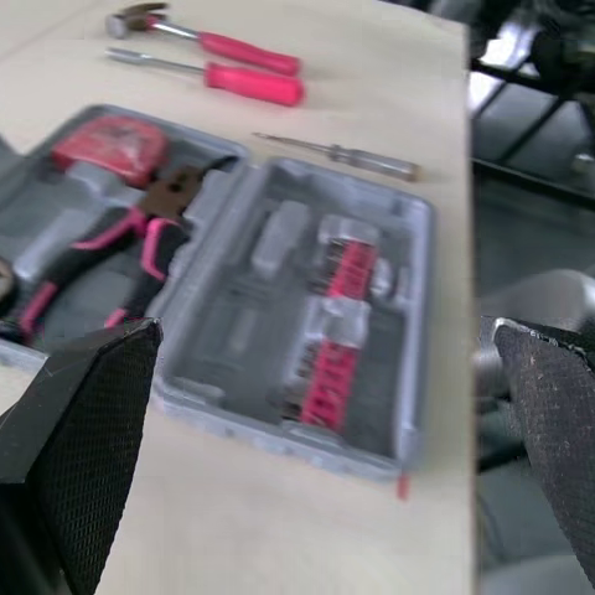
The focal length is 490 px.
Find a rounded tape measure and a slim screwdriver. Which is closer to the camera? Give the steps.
Rounded tape measure: at (117, 145), depth ≈ 30.5 cm
Slim screwdriver: at (246, 82), depth ≈ 41.5 cm
Comparison: 30.5 < 41.5
Closer to the camera: rounded tape measure
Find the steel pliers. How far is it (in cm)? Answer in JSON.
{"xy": [155, 243], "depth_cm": 26.0}
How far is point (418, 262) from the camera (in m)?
0.290
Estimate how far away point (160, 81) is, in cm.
41.0
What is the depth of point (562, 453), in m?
0.078
